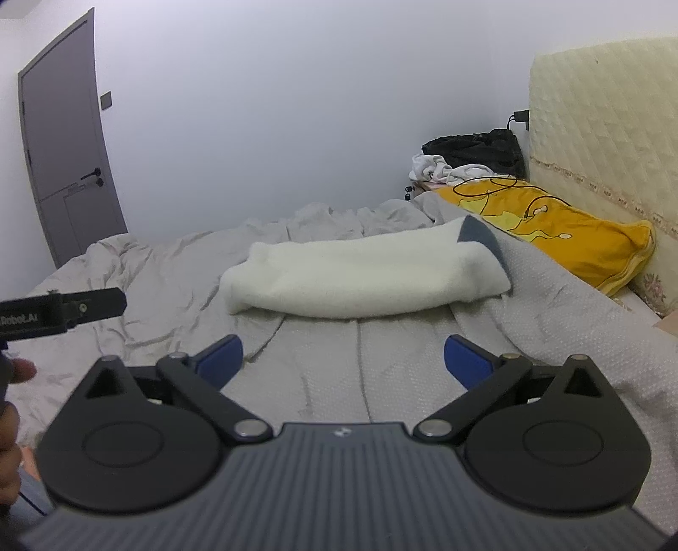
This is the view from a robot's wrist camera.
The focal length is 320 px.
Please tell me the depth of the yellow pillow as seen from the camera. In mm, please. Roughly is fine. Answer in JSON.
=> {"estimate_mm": 541}
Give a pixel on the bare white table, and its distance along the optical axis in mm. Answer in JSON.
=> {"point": null, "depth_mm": null}
